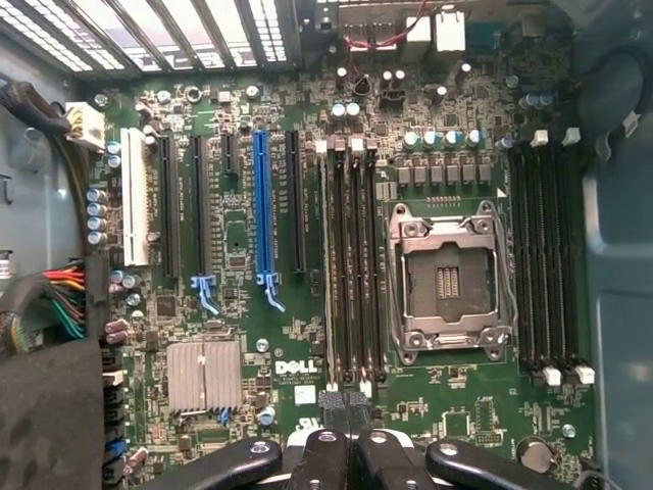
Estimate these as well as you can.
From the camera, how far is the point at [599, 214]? ~25.5 cm
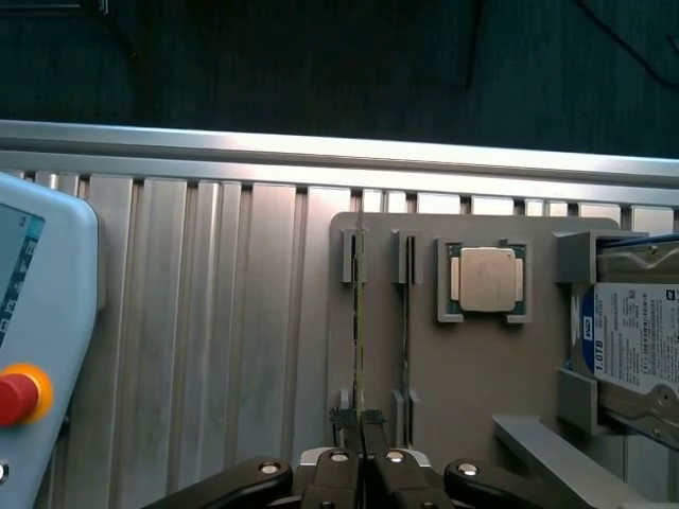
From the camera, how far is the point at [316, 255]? ~30.0 cm
